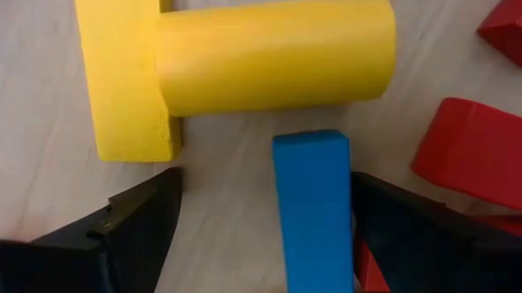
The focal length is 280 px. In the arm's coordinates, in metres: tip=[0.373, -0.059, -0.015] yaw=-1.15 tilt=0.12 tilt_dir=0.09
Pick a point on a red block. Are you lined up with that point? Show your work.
Red block: at (468, 157)
Where the gripper would land: (270, 187)
Error right in the picture ~ 0.057 m
Error up in the picture ~ 0.018 m
Picture right, in the arm's axes = (cos(yaw), sin(yaw)) = (cos(-1.15), sin(-1.15)) = (0.408, -0.913)
Picture up, in the arm's axes = (-sin(yaw), cos(yaw)) = (0.913, 0.408)
Move = error right * picture right + error up * picture up = 0.057 * (0.408, -0.913) + 0.018 * (0.913, 0.408) = (0.040, -0.045) m
Target = tip + move = (0.373, -0.059) + (0.040, -0.045) = (0.413, -0.104) m
Length of the move = sqrt(0.040**2 + (-0.045)**2) = 0.060 m
Lined up (within 0.02 m)? 0.060 >= 0.02, so no
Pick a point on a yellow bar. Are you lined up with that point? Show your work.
Yellow bar: at (300, 52)
Where the gripper would land: (270, 187)
Error right in the picture ~ 0.003 m
Error up in the picture ~ 0.048 m
Picture right, in the arm's axes = (cos(yaw), sin(yaw)) = (cos(-1.15), sin(-1.15)) = (0.408, -0.913)
Picture up, in the arm's axes = (-sin(yaw), cos(yaw)) = (0.913, 0.408)
Move = error right * picture right + error up * picture up = 0.003 * (0.408, -0.913) + 0.048 * (0.913, 0.408) = (0.045, 0.017) m
Target = tip + move = (0.373, -0.059) + (0.045, 0.017) = (0.418, -0.042) m
Length of the move = sqrt(0.045**2 + 0.017**2) = 0.048 m
Lined up (within 0.02 m)? 0.048 >= 0.02, so no
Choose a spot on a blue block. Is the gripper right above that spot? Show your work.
Blue block: at (310, 153)
Where the gripper would land: (270, 187)
Error right in the picture ~ 0.009 m
Error up in the picture ~ 0.020 m
Picture right, in the arm's axes = (cos(yaw), sin(yaw)) = (cos(-1.15), sin(-1.15)) = (0.408, -0.913)
Picture up, in the arm's axes = (-sin(yaw), cos(yaw)) = (0.913, 0.408)
Move = error right * picture right + error up * picture up = 0.009 * (0.408, -0.913) + 0.020 * (0.913, 0.408) = (0.022, 0.000) m
Target = tip + move = (0.373, -0.059) + (0.022, 0.000) = (0.395, -0.059) m
Length of the move = sqrt(0.022**2 + 0.000**2) = 0.022 m
Lined up (within 0.02 m)? 0.022 >= 0.02, so no
